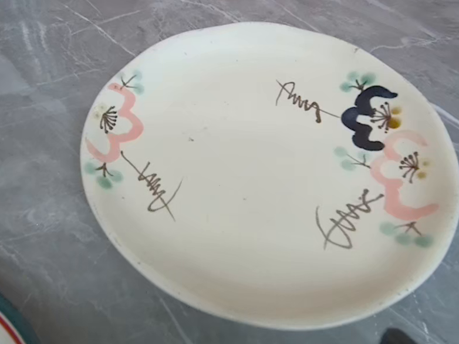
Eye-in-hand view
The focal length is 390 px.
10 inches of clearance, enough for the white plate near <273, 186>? yep
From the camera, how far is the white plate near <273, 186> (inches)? 8.3 inches
